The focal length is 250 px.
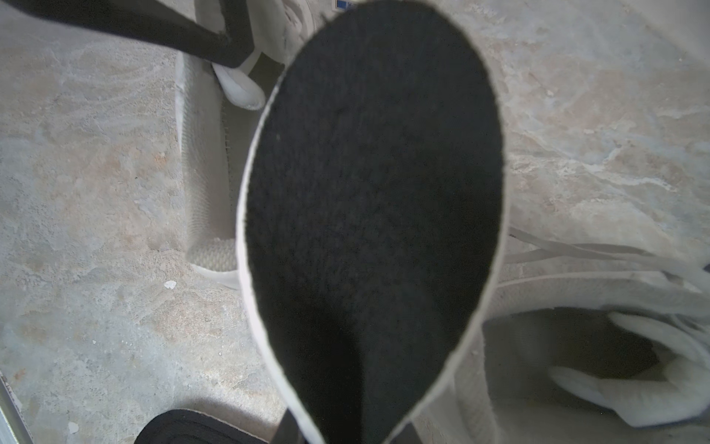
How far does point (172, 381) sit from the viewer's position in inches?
7.55

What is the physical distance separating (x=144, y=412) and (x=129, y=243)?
0.127 m

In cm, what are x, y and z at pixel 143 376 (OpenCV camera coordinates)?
(-15.4, 10.1, 19.2)

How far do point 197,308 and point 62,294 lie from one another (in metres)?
0.111

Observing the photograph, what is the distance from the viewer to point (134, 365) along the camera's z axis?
0.193 meters

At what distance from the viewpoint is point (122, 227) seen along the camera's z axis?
0.719ft

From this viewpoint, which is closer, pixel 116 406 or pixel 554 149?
pixel 116 406

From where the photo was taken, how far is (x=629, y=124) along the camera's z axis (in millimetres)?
262

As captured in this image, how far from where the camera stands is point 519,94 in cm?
26.5

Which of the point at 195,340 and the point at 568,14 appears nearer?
the point at 195,340

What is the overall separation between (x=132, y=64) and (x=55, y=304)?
0.229m

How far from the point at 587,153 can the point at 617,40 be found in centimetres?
15.6

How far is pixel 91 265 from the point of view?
0.210 metres

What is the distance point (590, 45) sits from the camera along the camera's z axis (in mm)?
285

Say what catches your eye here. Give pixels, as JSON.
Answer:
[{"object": "shoe", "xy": [556, 292]}, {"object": "black insole", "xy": [377, 183]}]

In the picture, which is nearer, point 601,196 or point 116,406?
point 116,406

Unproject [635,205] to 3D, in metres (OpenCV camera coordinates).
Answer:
(0.282, -0.027, 0.241)

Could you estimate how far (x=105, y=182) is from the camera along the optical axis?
22.9 cm
